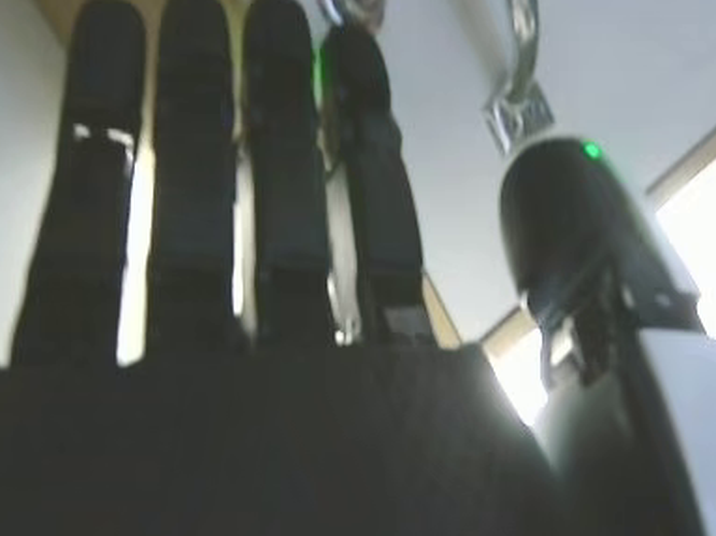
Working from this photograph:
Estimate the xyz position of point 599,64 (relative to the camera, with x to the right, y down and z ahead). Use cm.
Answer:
(10.2, -8.7, 24.6)

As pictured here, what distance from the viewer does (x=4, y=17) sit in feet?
0.994

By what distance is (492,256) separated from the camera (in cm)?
21.7

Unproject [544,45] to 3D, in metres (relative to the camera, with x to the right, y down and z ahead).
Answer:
(0.074, -0.088, 0.230)

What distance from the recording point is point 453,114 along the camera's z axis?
208mm

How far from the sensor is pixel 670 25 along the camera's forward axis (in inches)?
10.52

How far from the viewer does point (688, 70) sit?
27.5 cm

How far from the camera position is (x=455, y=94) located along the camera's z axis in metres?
0.207

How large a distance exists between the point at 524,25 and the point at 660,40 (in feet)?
0.365

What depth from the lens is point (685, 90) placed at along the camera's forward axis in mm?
274

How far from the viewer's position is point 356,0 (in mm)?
188

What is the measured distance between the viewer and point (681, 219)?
21.91 inches

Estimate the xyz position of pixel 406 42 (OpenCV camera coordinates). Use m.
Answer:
(0.016, -0.075, 0.198)

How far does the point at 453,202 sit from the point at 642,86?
12.2 centimetres
